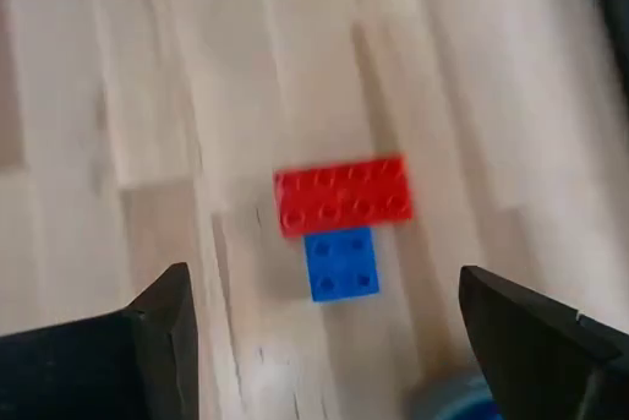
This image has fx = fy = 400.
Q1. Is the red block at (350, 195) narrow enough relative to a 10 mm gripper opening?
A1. no

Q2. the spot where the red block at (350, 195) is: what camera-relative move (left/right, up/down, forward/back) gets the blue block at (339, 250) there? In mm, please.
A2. right: 5 mm, up: 26 mm and forward: 3 mm

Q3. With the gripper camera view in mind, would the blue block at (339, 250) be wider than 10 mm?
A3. yes

